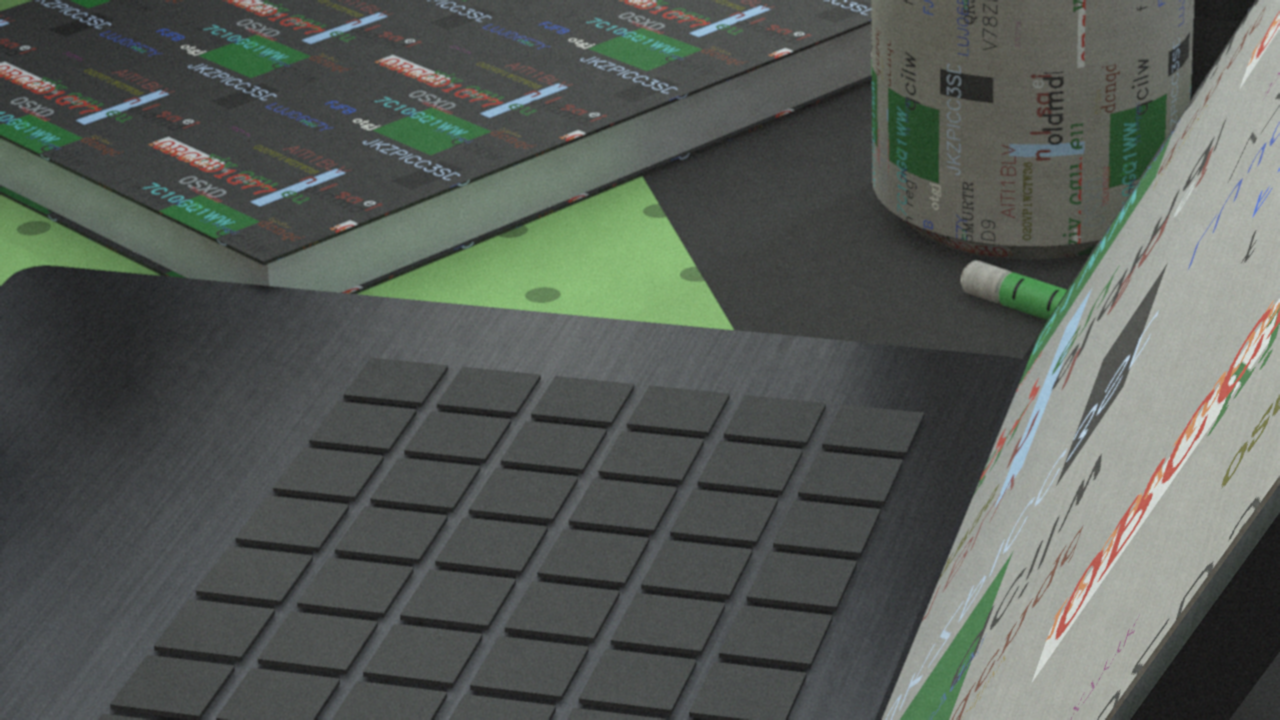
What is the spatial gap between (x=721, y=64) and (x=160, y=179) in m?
0.135

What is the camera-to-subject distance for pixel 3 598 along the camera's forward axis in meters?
0.648

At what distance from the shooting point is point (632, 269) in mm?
786

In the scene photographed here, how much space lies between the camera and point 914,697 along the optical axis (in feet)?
1.836

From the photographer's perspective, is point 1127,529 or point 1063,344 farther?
point 1063,344

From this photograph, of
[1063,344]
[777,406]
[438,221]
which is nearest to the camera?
[1063,344]

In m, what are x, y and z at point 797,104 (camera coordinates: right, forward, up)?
(0.037, 0.860, 0.060)

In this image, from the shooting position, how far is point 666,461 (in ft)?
2.238

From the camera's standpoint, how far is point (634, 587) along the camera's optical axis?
0.644 metres

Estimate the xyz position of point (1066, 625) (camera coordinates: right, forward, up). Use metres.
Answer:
(0.052, 0.444, -0.032)

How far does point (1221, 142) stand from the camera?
0.586 meters

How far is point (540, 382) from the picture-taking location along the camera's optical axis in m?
0.715

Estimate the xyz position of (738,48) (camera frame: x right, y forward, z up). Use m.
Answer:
(0.023, 0.853, 0.072)

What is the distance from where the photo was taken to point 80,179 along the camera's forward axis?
807 millimetres

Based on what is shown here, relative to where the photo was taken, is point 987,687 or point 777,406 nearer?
point 987,687

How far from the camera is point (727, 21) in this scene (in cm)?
86.8

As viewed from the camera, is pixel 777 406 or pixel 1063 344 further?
pixel 777 406

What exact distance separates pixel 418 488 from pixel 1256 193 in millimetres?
217

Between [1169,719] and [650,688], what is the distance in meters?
0.252

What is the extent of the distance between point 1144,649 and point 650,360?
1.139ft

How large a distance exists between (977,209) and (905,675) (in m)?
0.206

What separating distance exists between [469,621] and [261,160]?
20.1 cm

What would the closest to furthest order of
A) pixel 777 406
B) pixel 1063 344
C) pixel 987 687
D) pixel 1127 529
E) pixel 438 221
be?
pixel 1127 529 → pixel 987 687 → pixel 1063 344 → pixel 777 406 → pixel 438 221
